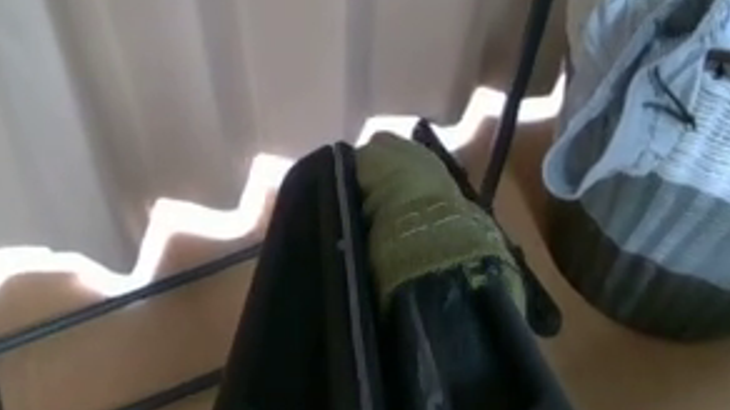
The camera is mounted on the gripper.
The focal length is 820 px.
Between point (586, 358) and point (701, 98), the one that lies farther from the camera is point (586, 358).
In the real scene, point (586, 358) and point (126, 346) are separated by 62.5 cm, point to point.
Of the two, point (656, 266) and point (496, 78), the farther is point (496, 78).
The distance from the camera to point (48, 383) comes out to 105.7 cm.
